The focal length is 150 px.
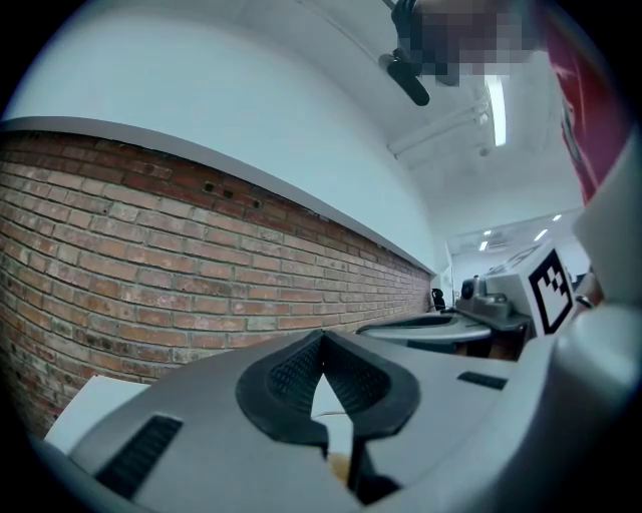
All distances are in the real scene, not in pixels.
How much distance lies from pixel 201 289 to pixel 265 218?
0.369 metres

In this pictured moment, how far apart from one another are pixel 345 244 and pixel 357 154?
0.707 meters

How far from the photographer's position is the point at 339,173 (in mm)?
792

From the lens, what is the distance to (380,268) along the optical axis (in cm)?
121.3

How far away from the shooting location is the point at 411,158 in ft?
6.624

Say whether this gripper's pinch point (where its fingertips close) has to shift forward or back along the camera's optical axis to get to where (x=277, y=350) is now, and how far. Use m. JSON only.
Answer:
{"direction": "back", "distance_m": 0.034}

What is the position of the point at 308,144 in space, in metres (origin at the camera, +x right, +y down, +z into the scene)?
(-0.064, -0.566, 0.663)

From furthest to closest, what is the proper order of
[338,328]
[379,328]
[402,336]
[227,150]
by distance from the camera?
[338,328] → [227,150] → [379,328] → [402,336]

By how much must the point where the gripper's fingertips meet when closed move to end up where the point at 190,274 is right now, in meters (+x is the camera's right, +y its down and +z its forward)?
(-0.437, 0.003, 0.295)

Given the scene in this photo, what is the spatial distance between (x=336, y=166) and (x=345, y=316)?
0.864 metres

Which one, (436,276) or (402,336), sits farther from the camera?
(436,276)

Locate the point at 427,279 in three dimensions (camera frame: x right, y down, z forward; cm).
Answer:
(192.3, 40.4, 240.5)

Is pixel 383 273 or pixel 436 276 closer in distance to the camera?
pixel 383 273

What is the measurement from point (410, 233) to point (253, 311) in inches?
64.71

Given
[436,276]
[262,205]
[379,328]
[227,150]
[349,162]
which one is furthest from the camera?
[436,276]

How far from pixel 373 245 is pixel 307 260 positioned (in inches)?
26.45

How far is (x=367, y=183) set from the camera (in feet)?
3.292

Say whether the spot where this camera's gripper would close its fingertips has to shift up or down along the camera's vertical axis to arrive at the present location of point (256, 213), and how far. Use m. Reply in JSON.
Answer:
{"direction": "up", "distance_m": 0.232}

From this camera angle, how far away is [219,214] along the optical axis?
0.494m

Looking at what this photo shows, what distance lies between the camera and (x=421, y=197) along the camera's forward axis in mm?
2489

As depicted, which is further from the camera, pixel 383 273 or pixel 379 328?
pixel 383 273

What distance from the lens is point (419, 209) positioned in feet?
6.862

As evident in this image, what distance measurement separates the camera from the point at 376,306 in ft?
3.588

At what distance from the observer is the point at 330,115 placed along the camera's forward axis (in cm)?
86.8

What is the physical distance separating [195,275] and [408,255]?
1.657 m

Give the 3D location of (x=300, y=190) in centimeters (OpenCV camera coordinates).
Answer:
(-8.6, -27.3, 59.6)

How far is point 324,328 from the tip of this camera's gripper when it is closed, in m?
0.698
